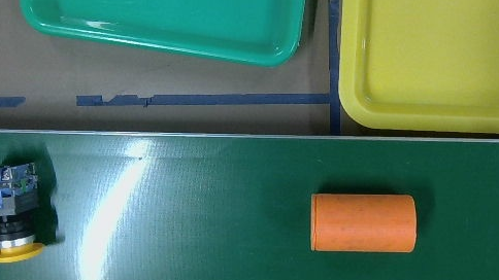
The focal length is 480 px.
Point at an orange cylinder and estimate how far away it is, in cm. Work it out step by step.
Pixel: (348, 222)
Opposite edges: (311, 222), (415, 223)
Size in pixels = √((415 - 311)² + (223 - 222)²) = 104 px
True size ≈ 8.1 cm
Distance from the camera = focal length · true size / size in pixels = 480 · 8.1 / 104 = 37.4 cm
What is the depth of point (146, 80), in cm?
45.9
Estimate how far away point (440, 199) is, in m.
0.398
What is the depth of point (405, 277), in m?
0.407
